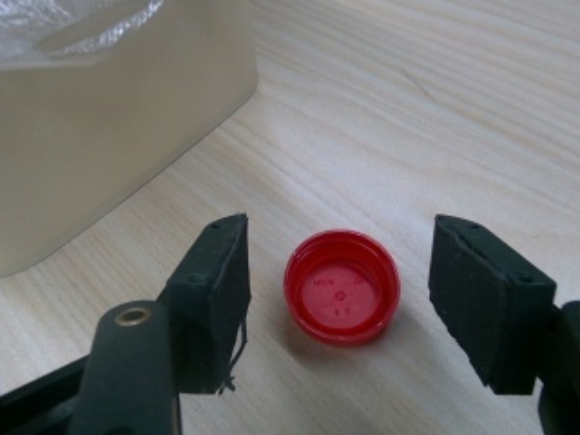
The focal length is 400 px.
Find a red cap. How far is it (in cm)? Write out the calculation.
Pixel: (341, 280)
Opposite edges: (285, 288), (399, 288)
Apparent size = 399 − 285 = 114 px
True size ≈ 3.3 cm
Depth = focal length × true size ÷ apparent size = 400 × 3.3 ÷ 114 = 11.6 cm
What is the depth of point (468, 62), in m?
0.177
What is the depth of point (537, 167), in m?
0.144
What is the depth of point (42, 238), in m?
0.126
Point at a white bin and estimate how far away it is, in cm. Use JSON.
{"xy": [48, 140], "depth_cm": 10.8}
